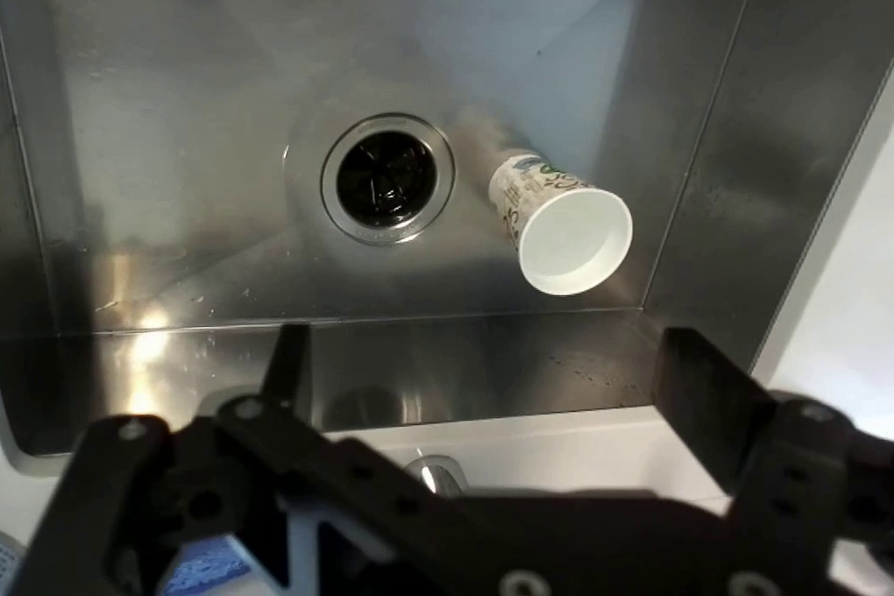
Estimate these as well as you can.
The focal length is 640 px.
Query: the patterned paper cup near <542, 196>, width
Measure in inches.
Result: 3.2 inches
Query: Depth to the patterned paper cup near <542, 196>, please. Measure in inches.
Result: 18.4 inches
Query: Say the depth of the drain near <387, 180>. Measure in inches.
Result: 22.2 inches
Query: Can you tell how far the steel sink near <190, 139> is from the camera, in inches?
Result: 19.8 inches
